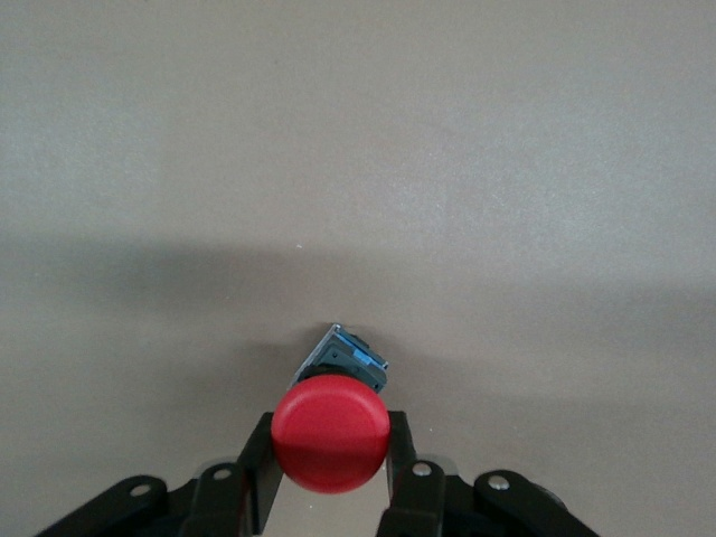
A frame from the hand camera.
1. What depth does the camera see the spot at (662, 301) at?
Somewhere near 21.1 centimetres.
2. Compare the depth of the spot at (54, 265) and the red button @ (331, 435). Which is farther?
The spot at (54, 265) is deeper.
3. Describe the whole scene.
Two black gripper fingers reach in from the bottom edge, with a round red button between their tips. A grey-blue part with a bright blue piece sits behind the button. The rest of the view is a plain, greyish surface with soft shadows and faint reflections.
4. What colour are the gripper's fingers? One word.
Black
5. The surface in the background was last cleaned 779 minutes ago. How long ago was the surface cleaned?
The surface was last cleaned 779 minutes ago.
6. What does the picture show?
A black gripper is at a round red button with a grey-blue part behind it, above a plain greyish surface.
